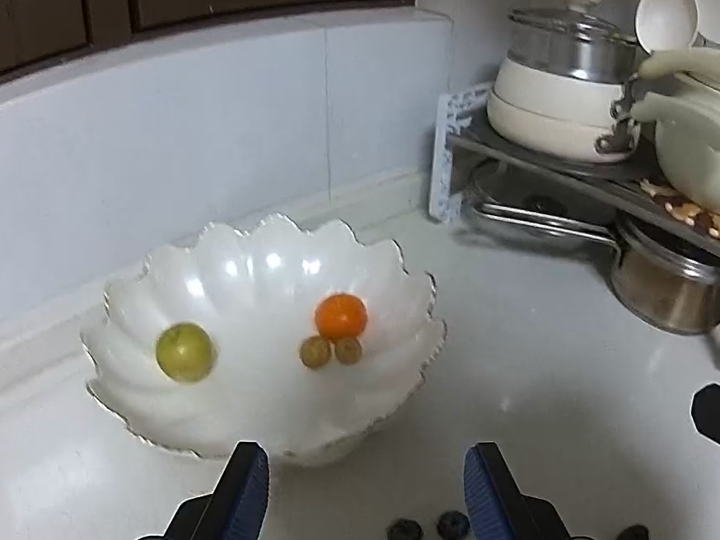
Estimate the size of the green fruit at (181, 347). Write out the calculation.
Actual size: about 4.9 cm
Opposite edges: (168, 328), (202, 378)
Apparent size = sqrt((202 - 168)^2 + (378 - 328)^2) = 60 px
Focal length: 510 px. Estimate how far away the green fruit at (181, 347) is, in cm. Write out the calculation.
Distance = focal length * actual size / apparent size = 510 * 4.9 / 60 = 41.6 cm
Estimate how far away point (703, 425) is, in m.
0.145
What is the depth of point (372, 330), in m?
0.441
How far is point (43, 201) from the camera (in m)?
0.360
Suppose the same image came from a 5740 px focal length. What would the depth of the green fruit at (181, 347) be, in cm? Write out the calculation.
Distance = focal length * actual size / apparent size = 5740 * 4.9 / 60 = 468.8 cm
